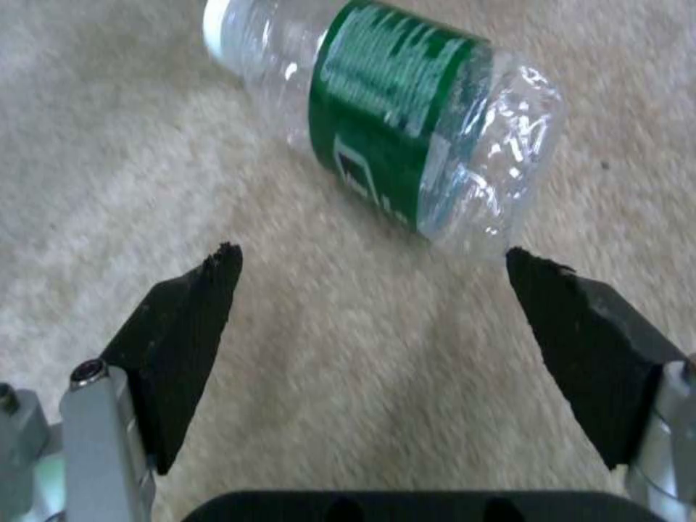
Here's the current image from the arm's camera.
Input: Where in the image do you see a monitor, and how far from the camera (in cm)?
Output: No monitor visible
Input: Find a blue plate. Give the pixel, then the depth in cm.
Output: No blue plate visible
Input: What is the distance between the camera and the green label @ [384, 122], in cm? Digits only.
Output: 13
